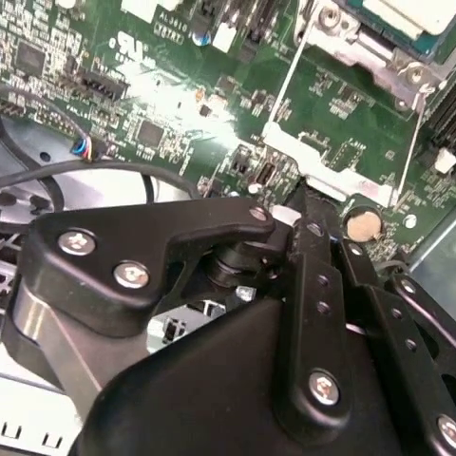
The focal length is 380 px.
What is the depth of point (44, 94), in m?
0.175
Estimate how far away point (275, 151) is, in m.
0.189
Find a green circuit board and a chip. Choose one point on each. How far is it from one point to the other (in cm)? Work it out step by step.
Green circuit board: pixel (195, 106), depth ≈ 17.9 cm
Chip: pixel (30, 61), depth ≈ 16.7 cm
Offset in the image plane ≈ 7.3 cm
Depth offset = 17.9 - 16.7 = 1.2 cm
Total distance = sqrt(offset in the image plane^2 + depth offset^2) = sqrt(7.3^2 + 1.2^2) = 7.4 cm
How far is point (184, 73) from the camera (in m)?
0.171
